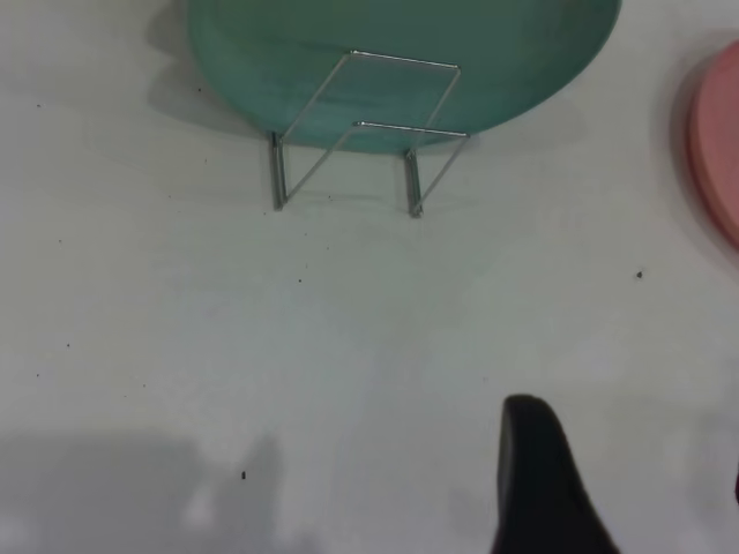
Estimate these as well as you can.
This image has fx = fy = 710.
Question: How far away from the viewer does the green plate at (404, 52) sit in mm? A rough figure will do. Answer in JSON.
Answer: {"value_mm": 371}

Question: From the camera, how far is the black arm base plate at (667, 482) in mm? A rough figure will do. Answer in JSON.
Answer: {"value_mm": null}

